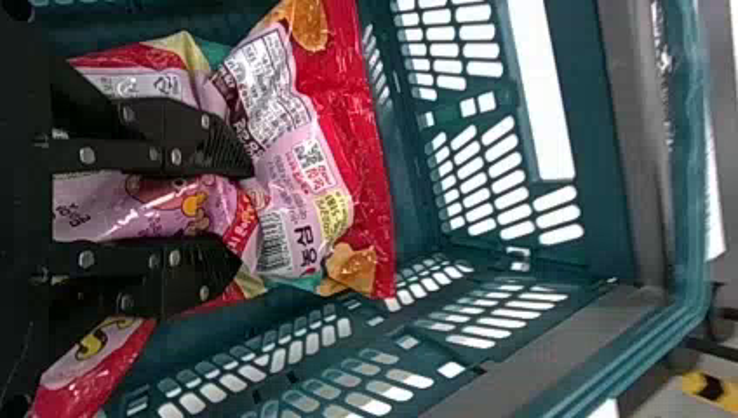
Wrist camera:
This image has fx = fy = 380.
Input: What distance is the point at x=731, y=215 from the camera at? (Unit: meters)
Output: 1.90 metres
Input: Give the 3D distance separating the point at x=731, y=215 and the point at x=690, y=350. (Unit: meters)
Output: 0.73 metres
Input: How much distance separates the camera from the point at x=690, y=350? (Unit: meters)
Output: 1.93 metres
